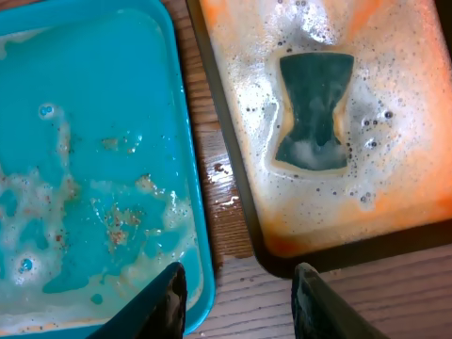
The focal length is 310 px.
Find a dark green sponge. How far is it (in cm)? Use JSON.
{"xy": [316, 111], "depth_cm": 23.1}
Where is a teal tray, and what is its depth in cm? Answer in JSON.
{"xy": [62, 161], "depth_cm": 27.8}
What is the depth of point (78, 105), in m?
0.274
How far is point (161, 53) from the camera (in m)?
0.263
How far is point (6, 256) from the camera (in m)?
0.288
